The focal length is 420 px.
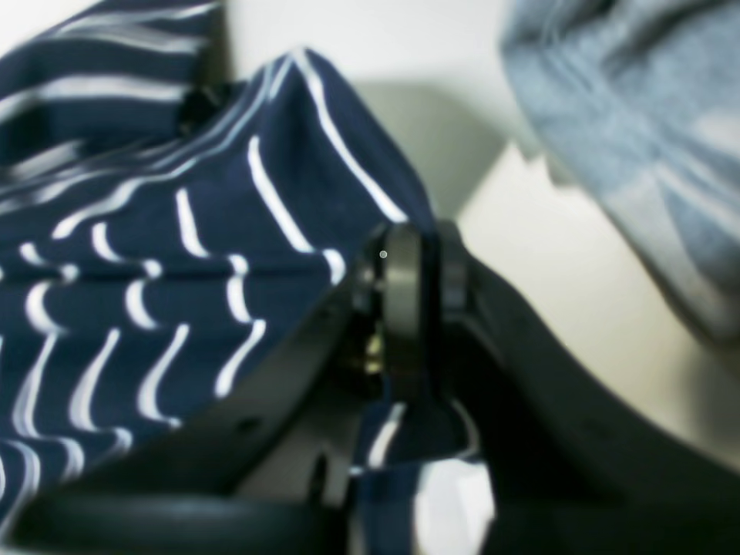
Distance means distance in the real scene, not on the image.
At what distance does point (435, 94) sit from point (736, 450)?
0.175m

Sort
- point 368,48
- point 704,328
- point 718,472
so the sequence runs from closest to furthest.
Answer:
point 718,472
point 704,328
point 368,48

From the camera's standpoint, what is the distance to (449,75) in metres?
0.177

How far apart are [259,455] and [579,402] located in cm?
4.5

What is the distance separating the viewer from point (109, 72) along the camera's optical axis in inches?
7.67

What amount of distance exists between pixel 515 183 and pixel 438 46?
7.1 cm

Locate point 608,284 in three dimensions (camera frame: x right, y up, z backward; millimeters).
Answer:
(89, -2, -148)

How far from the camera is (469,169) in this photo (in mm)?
169

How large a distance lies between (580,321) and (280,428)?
127 mm

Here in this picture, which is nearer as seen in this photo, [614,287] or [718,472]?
[718,472]

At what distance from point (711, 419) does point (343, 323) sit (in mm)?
139

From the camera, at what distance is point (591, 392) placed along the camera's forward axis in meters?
0.061

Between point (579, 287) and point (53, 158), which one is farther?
point (53, 158)

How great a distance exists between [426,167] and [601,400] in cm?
13.2

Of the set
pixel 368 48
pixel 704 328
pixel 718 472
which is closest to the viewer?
pixel 718 472

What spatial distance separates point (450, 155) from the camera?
6.77 inches

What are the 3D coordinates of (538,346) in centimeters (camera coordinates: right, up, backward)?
(3.0, -1.2, -7.2)

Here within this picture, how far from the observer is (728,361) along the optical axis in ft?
0.439

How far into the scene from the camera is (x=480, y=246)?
16.3 cm

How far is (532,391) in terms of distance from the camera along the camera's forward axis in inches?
2.44

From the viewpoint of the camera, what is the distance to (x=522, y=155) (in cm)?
16.4

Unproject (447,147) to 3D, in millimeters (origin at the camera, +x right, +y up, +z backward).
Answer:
(33, 54, -173)
